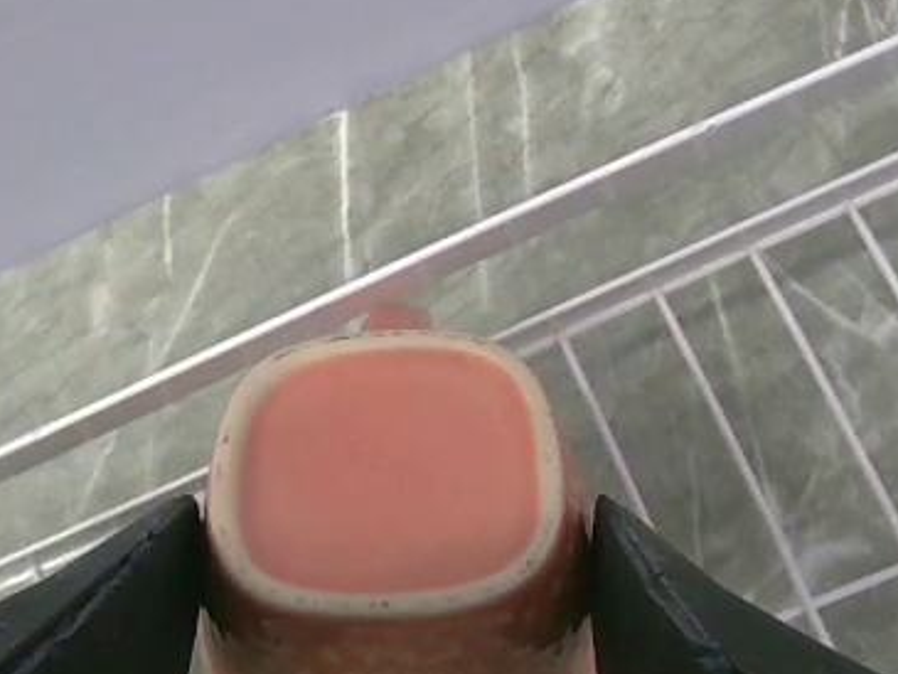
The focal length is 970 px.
Compute the distance from the fingertips to the brown cup at (389,638).

2.8 centimeters

